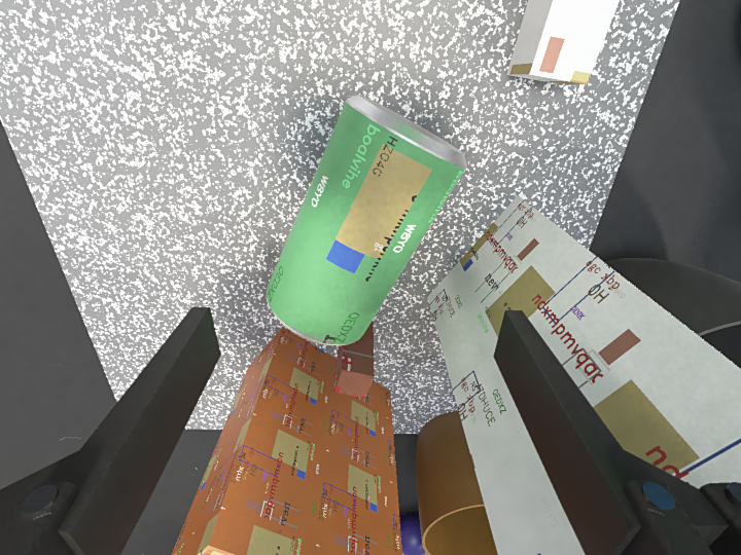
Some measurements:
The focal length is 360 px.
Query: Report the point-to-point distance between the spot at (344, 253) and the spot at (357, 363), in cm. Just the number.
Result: 8.5
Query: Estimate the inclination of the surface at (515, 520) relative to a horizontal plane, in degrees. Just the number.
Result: 90
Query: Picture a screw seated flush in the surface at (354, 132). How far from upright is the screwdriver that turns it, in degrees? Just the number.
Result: 48
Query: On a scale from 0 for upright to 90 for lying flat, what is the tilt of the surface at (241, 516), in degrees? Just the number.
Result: 0
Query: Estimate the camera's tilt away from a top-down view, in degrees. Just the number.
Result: 29
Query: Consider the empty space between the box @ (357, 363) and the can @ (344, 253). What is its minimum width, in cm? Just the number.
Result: 1.4
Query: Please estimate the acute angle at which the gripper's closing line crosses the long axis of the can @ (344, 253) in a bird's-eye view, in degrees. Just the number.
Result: 65
